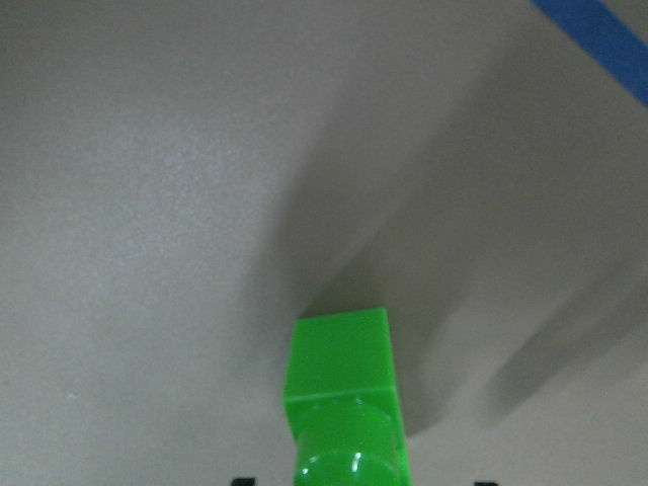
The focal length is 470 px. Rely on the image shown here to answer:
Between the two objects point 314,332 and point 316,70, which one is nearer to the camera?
point 316,70

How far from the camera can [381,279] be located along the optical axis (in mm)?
152

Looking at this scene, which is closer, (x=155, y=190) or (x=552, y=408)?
(x=155, y=190)

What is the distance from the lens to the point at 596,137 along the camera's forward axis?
0.426 feet

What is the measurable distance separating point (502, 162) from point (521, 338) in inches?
2.50

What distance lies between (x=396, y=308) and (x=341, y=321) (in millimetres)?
19

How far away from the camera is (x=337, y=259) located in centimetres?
15.0

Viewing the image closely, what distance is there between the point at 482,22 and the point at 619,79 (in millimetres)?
40

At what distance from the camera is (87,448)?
19.3 cm

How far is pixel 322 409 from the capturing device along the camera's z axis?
0.127 m

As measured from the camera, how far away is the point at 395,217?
14.3 centimetres

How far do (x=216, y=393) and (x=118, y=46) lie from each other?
12.2 cm

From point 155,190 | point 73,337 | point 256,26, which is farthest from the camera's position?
point 73,337

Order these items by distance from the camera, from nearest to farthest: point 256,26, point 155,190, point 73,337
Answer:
point 256,26 → point 155,190 → point 73,337

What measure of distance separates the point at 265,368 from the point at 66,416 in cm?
8.6

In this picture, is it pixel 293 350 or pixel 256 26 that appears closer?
pixel 256 26

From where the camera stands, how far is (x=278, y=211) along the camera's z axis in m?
0.143

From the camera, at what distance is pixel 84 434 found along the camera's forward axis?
7.46 inches

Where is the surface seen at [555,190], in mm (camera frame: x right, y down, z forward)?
(67, -15, 137)

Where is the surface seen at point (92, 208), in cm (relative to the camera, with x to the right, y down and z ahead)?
(-7.2, -1.0, 14.6)

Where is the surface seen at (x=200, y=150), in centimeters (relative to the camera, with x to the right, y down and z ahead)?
(-3.6, -2.7, 13.6)

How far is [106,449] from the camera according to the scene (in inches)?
7.58

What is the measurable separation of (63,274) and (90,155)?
0.148 ft
